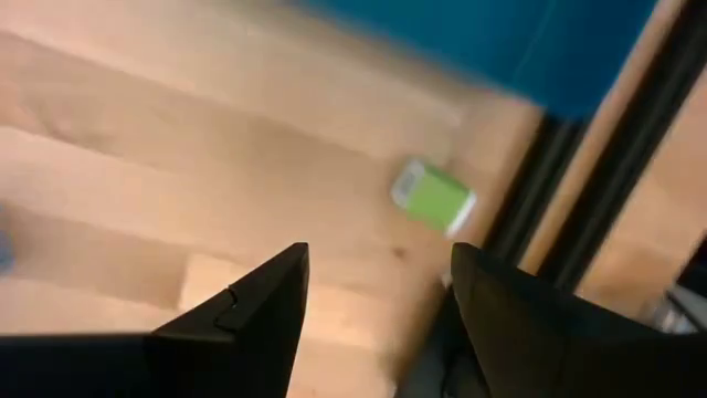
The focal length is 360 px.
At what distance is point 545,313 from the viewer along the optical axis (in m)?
0.06

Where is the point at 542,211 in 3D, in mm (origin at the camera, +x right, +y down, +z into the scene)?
(127, 10, 238)

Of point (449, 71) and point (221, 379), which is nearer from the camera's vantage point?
point (221, 379)

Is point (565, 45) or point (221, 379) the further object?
point (565, 45)

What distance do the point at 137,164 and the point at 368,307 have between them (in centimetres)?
17.6

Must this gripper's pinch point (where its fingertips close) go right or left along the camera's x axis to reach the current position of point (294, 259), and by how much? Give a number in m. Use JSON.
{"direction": "left", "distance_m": 0.025}

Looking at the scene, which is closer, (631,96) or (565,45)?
(565,45)

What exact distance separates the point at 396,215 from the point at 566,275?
132 mm

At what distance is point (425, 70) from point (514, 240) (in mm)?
128

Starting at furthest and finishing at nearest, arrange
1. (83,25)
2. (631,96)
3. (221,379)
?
(631,96) → (83,25) → (221,379)

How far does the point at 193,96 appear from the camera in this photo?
0.20 meters

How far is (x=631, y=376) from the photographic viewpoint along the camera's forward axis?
0.05 m

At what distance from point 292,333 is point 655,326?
0.33 m

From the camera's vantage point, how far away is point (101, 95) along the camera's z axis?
0.19 meters

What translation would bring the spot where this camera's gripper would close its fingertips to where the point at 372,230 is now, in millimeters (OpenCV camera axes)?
(4, 4, 132)

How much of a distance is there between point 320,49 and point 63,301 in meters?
0.22

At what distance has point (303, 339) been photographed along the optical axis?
259 mm

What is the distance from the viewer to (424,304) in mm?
266

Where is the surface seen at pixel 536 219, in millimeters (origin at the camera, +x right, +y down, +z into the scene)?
(124, 15, 239)

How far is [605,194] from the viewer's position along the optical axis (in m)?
0.24

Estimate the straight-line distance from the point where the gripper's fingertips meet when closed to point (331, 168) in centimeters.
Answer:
12.2

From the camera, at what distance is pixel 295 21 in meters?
0.20

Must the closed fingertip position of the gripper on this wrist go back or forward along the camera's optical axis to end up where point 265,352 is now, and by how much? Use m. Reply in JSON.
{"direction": "back", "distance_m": 0.041}

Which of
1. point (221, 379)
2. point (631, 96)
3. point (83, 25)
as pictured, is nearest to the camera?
point (221, 379)

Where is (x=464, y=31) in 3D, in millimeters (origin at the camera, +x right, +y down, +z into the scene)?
(65, -96, 206)

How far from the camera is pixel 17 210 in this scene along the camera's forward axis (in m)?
0.20

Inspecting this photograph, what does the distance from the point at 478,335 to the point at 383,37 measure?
0.17 meters
